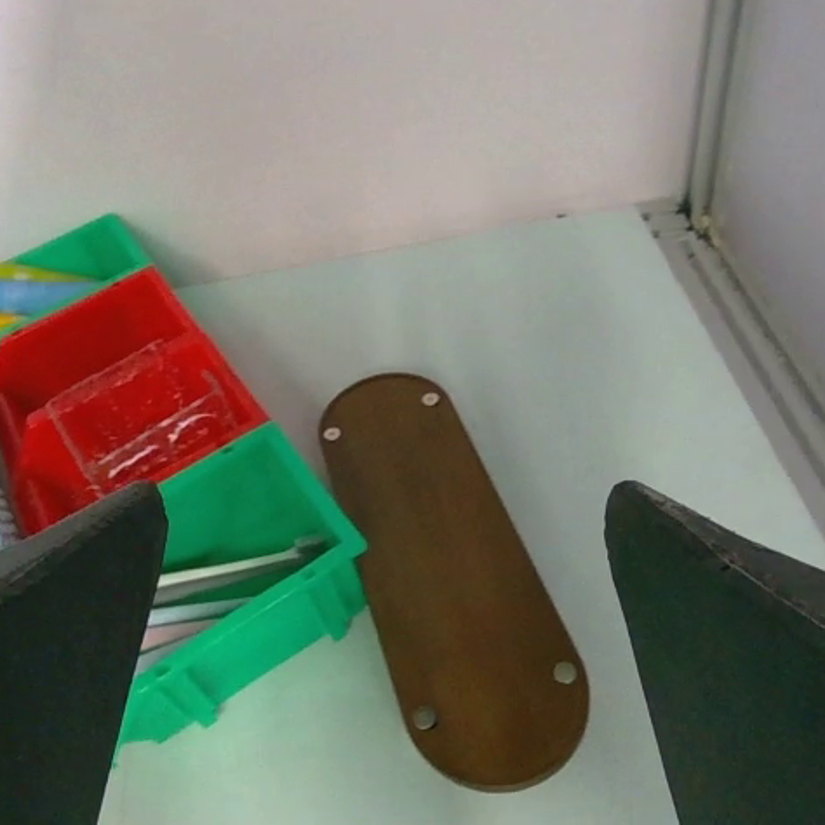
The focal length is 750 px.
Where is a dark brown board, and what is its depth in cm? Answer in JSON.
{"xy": [488, 676], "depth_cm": 41.2}
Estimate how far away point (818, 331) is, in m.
0.570
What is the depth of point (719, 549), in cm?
10.4
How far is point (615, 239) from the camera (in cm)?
68.3
